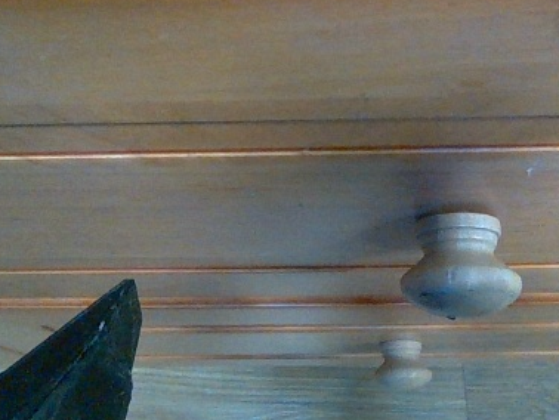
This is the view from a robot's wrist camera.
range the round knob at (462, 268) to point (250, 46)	6 cm
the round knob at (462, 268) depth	10 cm
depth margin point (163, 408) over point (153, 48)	37 cm
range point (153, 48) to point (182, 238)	7 cm
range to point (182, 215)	12 cm
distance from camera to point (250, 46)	7 cm
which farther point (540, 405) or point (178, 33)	Point (540, 405)
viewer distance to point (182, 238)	13 cm
